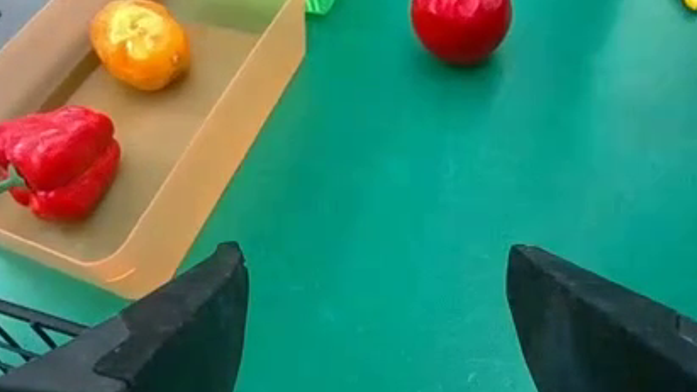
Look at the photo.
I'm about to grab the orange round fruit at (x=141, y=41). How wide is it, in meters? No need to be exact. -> About 0.08 meters, judging by the image.
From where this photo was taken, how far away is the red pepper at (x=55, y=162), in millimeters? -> The red pepper at (x=55, y=162) sits about 332 millimeters away.
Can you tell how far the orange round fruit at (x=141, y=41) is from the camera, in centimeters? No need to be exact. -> About 40 centimeters.
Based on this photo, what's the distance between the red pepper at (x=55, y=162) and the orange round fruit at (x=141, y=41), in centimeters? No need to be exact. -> Around 11 centimeters.
